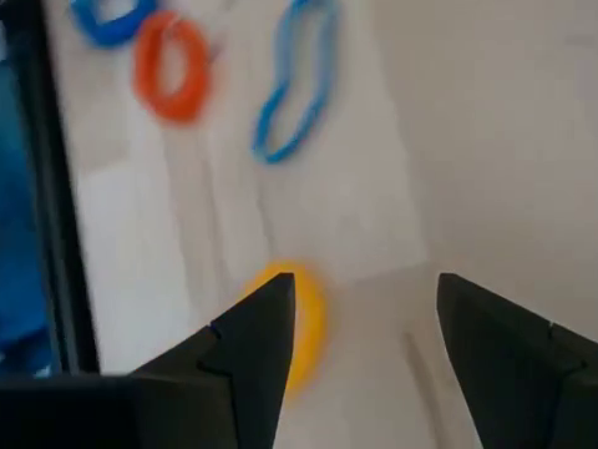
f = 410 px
<question>The spot at (x=447, y=29) — depth?</question>
<answer>From the lens, the spot at (x=447, y=29) is about 0.155 metres away.</answer>
<question>Judging from the image, how far is the spot at (x=323, y=139) from the spot at (x=465, y=263)?</question>
<answer>The direct distance between the spot at (x=323, y=139) and the spot at (x=465, y=263) works out to 0.079 metres.</answer>
<question>For this image, is the spot at (x=545, y=424) less than 0.026 metres away from the camera? Reply YES or NO.</question>
<answer>NO</answer>
<question>How far would I have to move to get from the spot at (x=105, y=137) to the spot at (x=439, y=246) in a straight line?</question>
<answer>Going straight from the spot at (x=105, y=137) to the spot at (x=439, y=246) covers 0.187 metres.</answer>
<question>Is the spot at (x=176, y=265) out past 0.1 metres from the camera? Reply YES or NO.</question>
<answer>YES</answer>
<question>The spot at (x=323, y=139): less than 0.09 metres from camera? Reply YES or NO.</question>
<answer>NO</answer>
<question>Looking at this photo, what's the depth of the spot at (x=105, y=137)?</question>
<answer>The photo places the spot at (x=105, y=137) at a depth of 0.232 metres.</answer>
<question>How far back from the lens is the spot at (x=465, y=263)?</question>
<answer>The range from the camera to the spot at (x=465, y=263) is 0.150 metres.</answer>
